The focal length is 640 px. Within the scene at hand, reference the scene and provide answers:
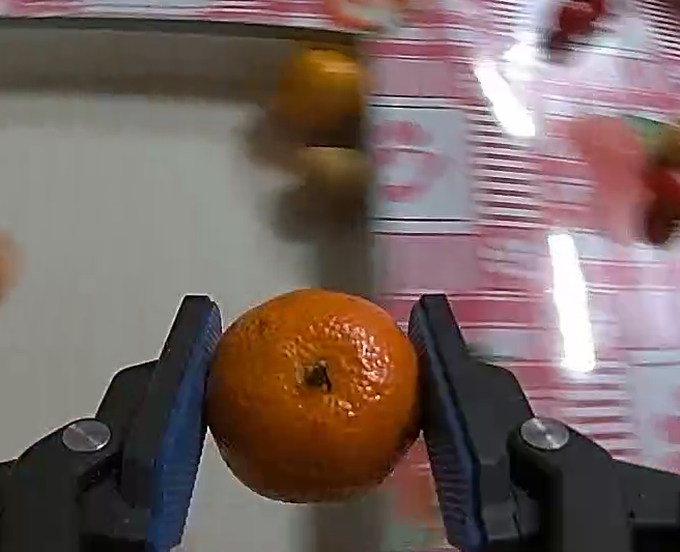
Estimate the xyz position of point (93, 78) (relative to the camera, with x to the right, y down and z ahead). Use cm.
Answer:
(-11.0, -8.5, 25.8)

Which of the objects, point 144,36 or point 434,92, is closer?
point 144,36

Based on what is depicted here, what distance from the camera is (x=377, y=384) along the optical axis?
0.10m

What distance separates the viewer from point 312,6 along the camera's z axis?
0.999ft

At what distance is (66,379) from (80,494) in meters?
0.14

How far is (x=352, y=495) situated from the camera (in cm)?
10.4

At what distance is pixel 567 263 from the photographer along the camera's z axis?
241 millimetres

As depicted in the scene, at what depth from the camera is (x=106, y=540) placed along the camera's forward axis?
0.07 meters

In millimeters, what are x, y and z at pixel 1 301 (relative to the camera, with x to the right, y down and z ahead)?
(-121, 14, 208)

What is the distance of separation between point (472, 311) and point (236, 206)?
0.10m

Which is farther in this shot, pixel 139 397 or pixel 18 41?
pixel 18 41

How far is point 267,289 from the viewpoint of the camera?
223 millimetres

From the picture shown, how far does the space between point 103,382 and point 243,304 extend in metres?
0.06

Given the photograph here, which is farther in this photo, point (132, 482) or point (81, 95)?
point (81, 95)

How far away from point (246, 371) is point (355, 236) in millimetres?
140

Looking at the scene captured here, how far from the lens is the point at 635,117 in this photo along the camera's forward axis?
0.28m

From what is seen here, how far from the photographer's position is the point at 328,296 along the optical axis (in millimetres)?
111
